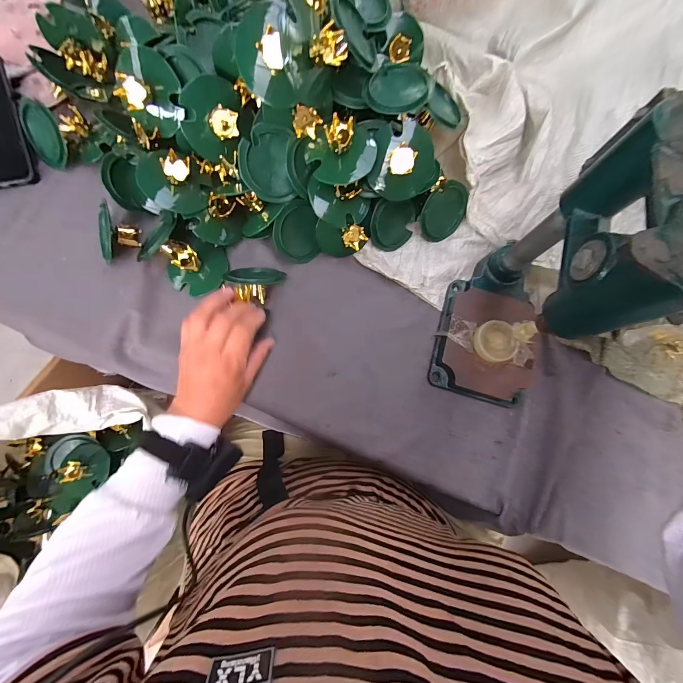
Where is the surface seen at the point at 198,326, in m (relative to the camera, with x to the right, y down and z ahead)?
(-0.143, -0.015, 0.303)

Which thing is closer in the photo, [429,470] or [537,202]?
[429,470]

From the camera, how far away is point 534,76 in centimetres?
45.9

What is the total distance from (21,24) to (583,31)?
0.781m

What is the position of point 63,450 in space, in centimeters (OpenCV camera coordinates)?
(-44.9, 17.5, 48.8)

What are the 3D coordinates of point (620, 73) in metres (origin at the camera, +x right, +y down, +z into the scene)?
(0.373, -0.357, 0.403)

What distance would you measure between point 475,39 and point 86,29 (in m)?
0.571

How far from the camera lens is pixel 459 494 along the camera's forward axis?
0.357 m

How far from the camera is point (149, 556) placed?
0.856 ft

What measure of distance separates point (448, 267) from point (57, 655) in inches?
19.63

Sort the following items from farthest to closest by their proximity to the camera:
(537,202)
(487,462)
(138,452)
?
(537,202) > (487,462) > (138,452)

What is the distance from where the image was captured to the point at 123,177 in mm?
363

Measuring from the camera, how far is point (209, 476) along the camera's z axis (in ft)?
1.121

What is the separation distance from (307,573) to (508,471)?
11.07 inches

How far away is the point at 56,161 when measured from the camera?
15.72 inches

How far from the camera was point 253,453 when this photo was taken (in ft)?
1.501

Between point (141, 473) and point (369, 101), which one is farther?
point (369, 101)

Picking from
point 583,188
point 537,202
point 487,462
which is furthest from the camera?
point 537,202

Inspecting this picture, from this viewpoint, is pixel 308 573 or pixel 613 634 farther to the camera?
pixel 613 634

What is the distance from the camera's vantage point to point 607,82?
409 mm

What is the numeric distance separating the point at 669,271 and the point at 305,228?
1.081ft

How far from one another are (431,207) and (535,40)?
0.995 ft

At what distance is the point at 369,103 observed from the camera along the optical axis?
338mm
